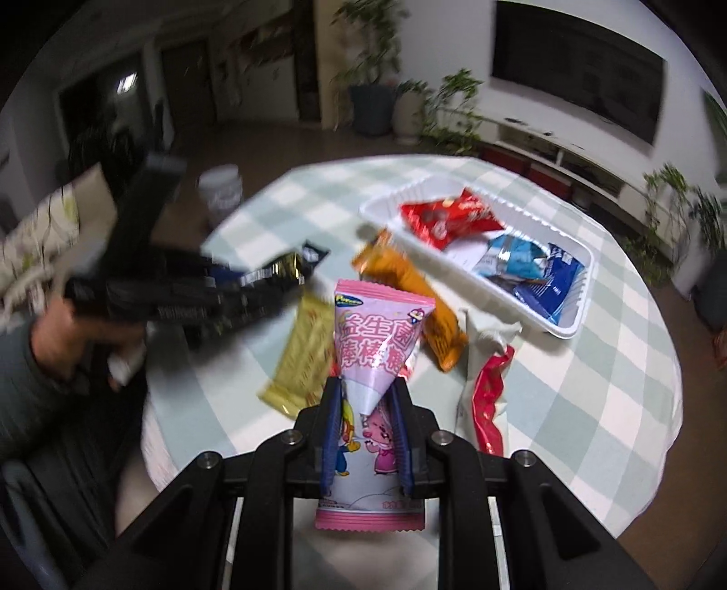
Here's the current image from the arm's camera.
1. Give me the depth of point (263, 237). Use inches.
13 inches.
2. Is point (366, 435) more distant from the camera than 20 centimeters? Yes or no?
No.
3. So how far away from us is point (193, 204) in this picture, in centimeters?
160 centimeters.
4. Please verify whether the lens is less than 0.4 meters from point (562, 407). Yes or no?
Yes.
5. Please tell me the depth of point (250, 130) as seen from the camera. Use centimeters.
296 centimeters.
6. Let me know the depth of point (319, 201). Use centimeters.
39 centimeters.
